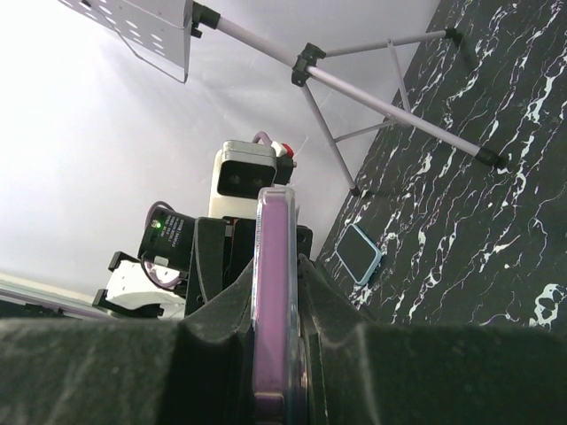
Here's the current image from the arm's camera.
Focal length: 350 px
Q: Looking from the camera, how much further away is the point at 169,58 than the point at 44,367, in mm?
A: approximately 590 millimetres
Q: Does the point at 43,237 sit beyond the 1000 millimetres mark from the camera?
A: nope
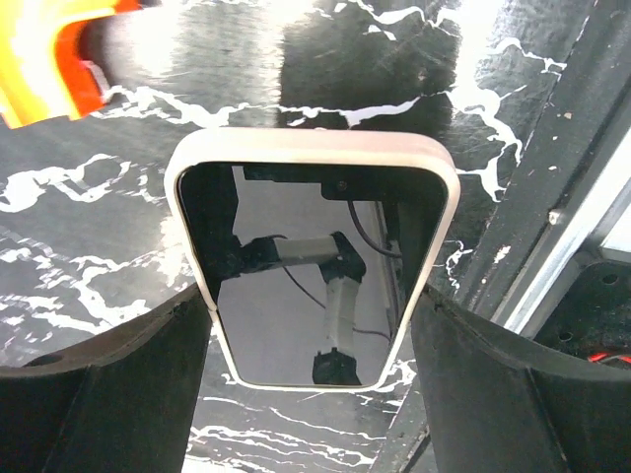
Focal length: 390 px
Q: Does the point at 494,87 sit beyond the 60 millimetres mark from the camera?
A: yep
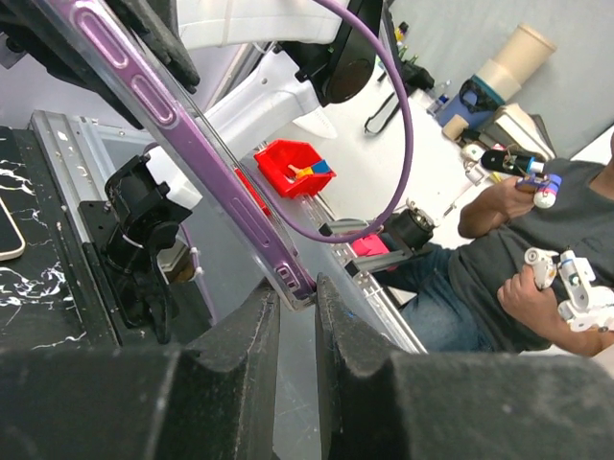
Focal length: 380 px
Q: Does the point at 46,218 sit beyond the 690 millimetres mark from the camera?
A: nope
